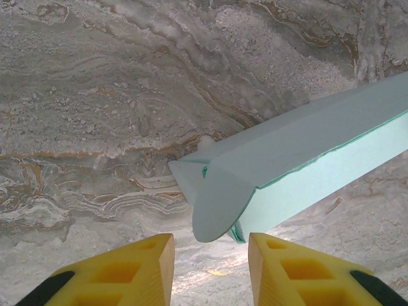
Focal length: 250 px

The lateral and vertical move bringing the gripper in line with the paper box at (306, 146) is 1.6in right and 1.1in up.
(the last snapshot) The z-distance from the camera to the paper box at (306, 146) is 4.3in.
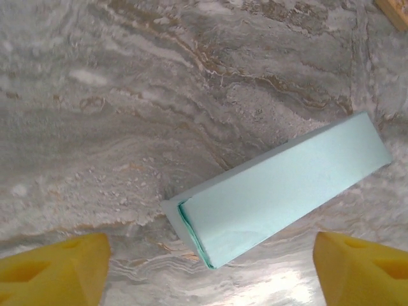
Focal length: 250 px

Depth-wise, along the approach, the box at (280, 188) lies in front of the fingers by 2.3in.
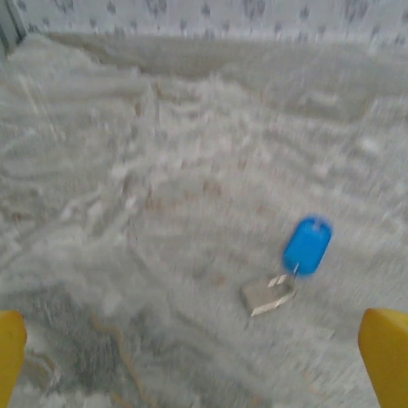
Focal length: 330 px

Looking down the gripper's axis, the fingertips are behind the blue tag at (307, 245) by 4.6in.
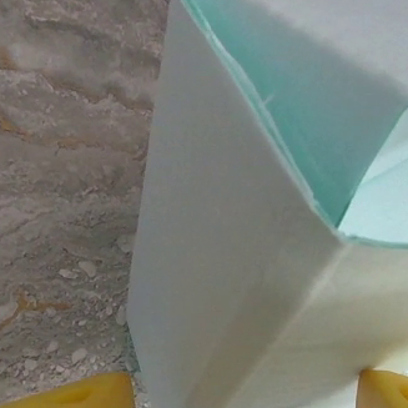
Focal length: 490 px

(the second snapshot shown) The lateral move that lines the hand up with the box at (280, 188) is 1.7in right.
